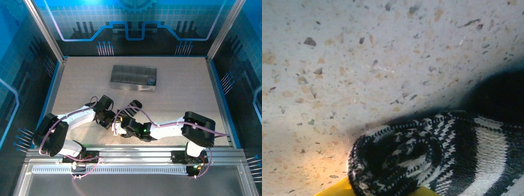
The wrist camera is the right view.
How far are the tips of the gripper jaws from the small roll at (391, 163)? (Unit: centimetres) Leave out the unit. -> 2.1
